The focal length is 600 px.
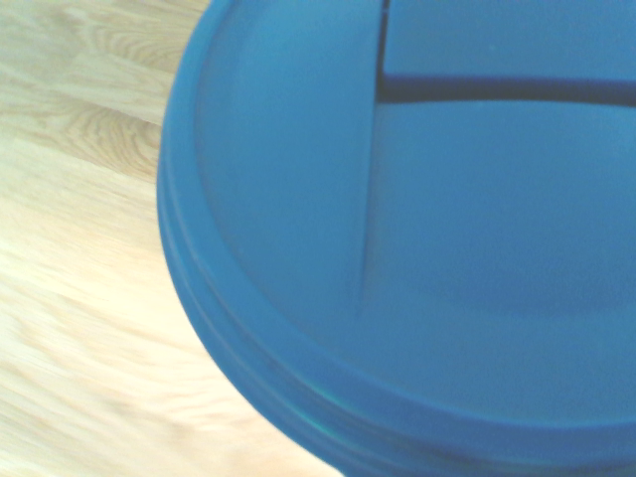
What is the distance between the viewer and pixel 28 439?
0.383m

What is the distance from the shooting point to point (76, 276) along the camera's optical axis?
42.7 cm

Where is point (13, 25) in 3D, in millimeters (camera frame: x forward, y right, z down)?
(523, -263, -179)

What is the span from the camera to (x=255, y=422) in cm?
38.3

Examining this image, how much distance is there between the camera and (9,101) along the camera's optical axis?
490 mm

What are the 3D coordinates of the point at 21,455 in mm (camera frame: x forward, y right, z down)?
(379, -186, 139)

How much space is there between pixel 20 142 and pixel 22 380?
0.616 feet

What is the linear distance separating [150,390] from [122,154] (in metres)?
0.184

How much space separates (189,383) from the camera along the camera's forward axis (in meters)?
0.393

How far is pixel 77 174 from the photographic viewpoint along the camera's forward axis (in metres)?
0.462

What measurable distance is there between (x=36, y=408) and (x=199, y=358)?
0.107 metres

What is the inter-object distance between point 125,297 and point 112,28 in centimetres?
24.6

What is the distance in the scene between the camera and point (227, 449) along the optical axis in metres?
0.376

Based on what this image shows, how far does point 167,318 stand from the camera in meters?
0.411
